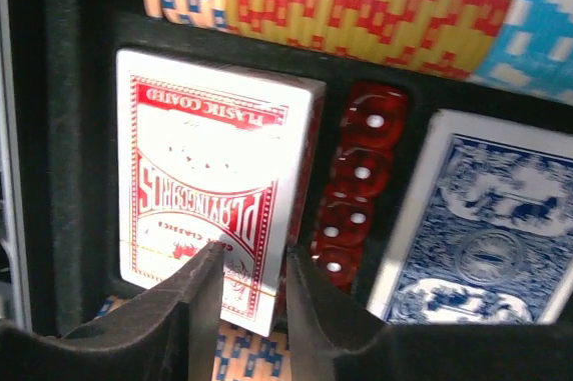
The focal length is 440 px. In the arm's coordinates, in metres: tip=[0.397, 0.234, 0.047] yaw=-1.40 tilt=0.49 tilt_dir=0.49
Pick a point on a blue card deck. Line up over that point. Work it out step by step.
Blue card deck: pixel (520, 188)
Where the gripper would land: (254, 246)
Gap right in the image ≈ 0.085 m
Gap up in the image ≈ 0.024 m
Image right, in the arm's axes = (cos(yaw), sin(yaw)) = (cos(-1.40), sin(-1.40)) = (0.170, -0.985)
Image up, in the arm's axes = (-sin(yaw), cos(yaw)) = (0.985, 0.170)
Move = gap right × image right + gap up × image up = 0.085 × (0.170, -0.985) + 0.024 × (0.985, 0.170) = (0.038, -0.080) m
Target = tip + move = (0.397, 0.234) + (0.038, -0.080) = (0.435, 0.154) m
Length of the move = √(0.038² + (-0.080)²) = 0.089 m
Already lined up (within 0.02 m)? 0.089 ≥ 0.02, so no
